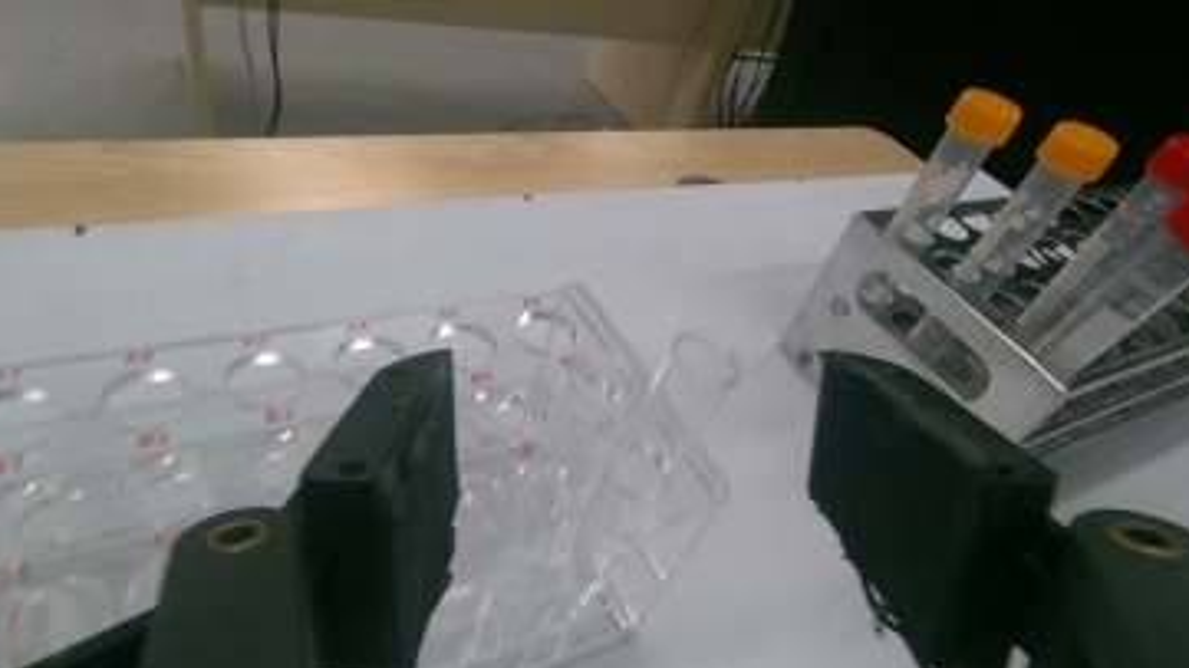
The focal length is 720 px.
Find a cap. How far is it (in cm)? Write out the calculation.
Pixel: (983, 116)
Opposite edges: (957, 103), (1013, 131)
Apparent size = sqrt((1013 - 957)^2 + (131 - 103)^2) = 63 px
Real size ≈ 2.1 cm
Distance = focal length * real size / apparent size = 720 * 2.1 / 63 = 24.0 cm
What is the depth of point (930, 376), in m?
0.271
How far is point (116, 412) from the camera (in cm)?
14.6
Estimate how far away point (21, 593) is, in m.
0.118
